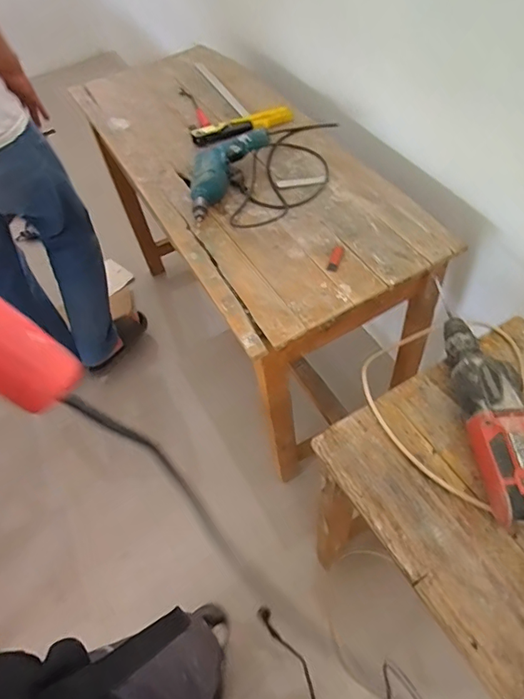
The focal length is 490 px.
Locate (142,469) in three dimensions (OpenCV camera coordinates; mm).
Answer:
(-388, 392, 1586)

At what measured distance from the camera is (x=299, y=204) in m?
1.019

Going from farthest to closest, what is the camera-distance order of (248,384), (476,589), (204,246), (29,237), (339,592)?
(29,237)
(248,384)
(339,592)
(204,246)
(476,589)

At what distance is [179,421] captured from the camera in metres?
1.609

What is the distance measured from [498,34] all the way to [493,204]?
432 mm

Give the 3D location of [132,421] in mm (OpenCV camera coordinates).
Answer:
(-428, 240, 1613)

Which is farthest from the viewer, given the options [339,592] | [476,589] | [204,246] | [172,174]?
[339,592]

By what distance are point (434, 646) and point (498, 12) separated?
159.7 cm

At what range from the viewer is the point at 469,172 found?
143.6cm

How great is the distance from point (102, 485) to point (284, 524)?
0.591m

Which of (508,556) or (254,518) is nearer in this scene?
(508,556)

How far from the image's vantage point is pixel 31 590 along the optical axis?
4.287ft

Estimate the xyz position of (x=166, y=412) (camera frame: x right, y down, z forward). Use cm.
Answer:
(-32.0, 21.0, 162.4)

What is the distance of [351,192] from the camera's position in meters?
1.026

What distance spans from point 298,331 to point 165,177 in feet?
1.743

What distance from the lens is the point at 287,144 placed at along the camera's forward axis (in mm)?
1150

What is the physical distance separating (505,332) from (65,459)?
1.373 meters

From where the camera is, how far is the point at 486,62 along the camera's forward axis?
1.252 metres

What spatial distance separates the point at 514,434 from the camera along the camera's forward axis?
647 mm

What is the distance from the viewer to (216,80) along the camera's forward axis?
1.432 m

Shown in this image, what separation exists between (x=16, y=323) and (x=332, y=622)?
143.8 cm

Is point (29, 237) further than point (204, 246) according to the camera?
Yes

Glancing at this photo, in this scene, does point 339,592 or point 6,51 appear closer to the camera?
point 6,51
